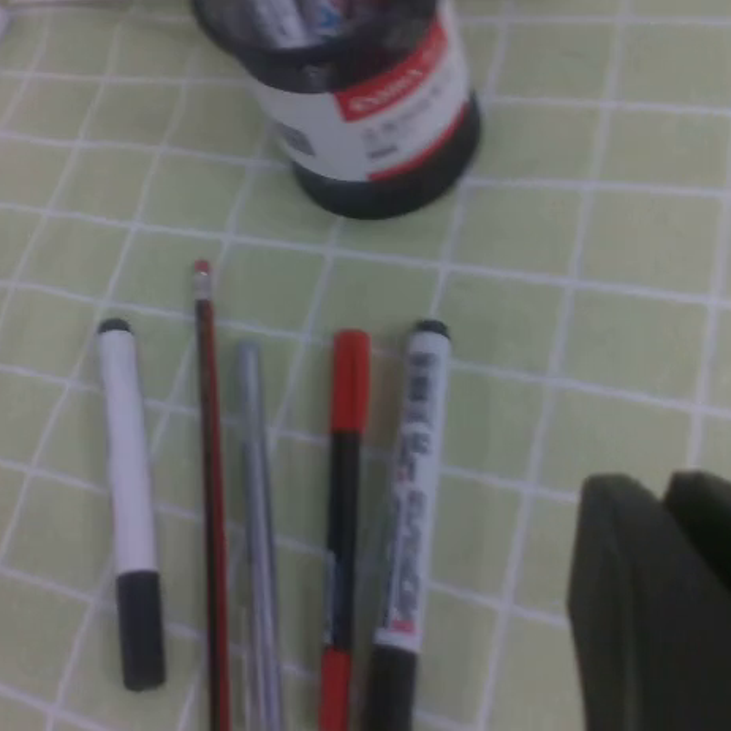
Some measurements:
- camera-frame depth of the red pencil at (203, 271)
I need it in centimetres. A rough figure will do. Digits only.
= 41
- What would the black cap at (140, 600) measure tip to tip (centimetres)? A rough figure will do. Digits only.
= 4
